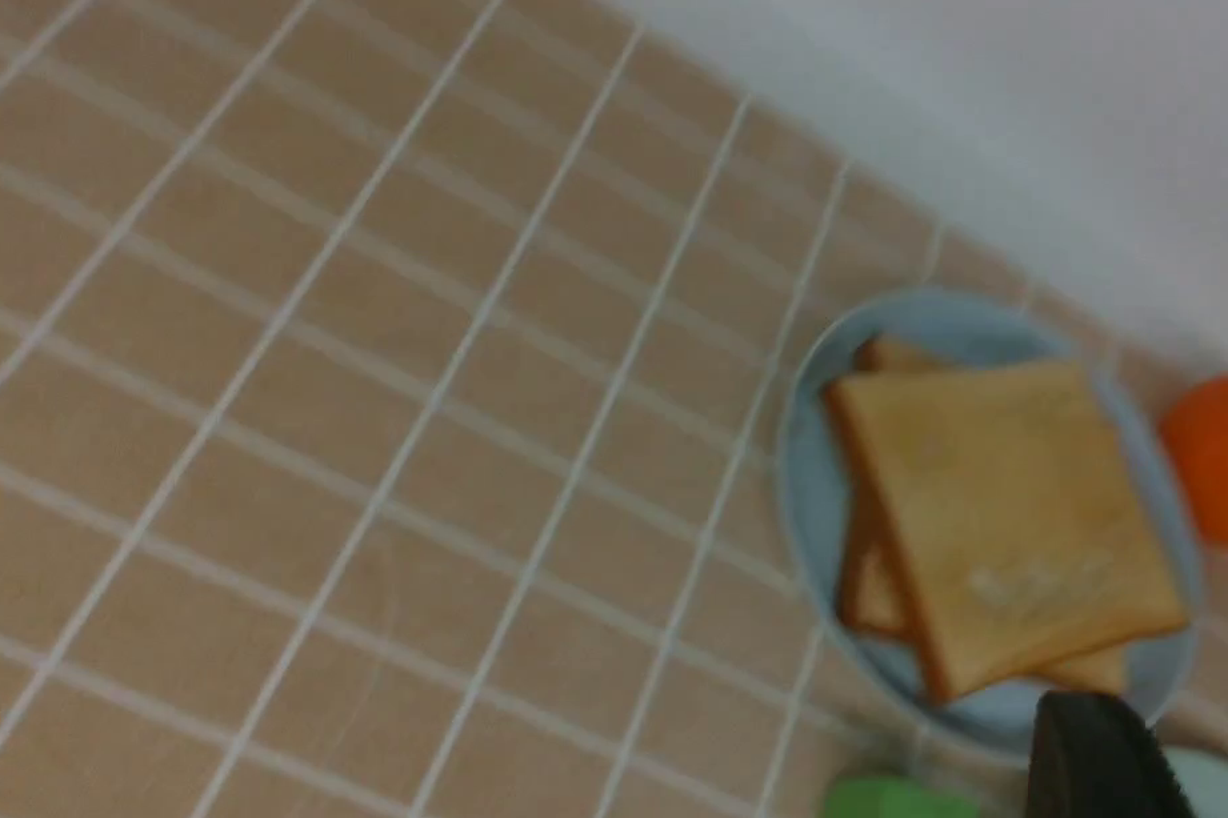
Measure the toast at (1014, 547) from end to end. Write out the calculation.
Physical size: about 12.4 cm
Edges: (960, 370), (1050, 662)
Size in the image = sqrt((1050 - 960)^2 + (662 - 370)^2) = 306 px
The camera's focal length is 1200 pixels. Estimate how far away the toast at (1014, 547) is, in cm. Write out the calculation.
Distance = focal length * physical size / size in the image = 1200 * 12.4 / 306 = 48.6 cm
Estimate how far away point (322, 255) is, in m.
0.395
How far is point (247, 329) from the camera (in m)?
0.372
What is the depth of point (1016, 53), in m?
0.475
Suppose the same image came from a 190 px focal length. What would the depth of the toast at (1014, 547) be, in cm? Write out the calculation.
Distance = focal length * physical size / size in the image = 190 * 12.4 / 306 = 7.7 cm
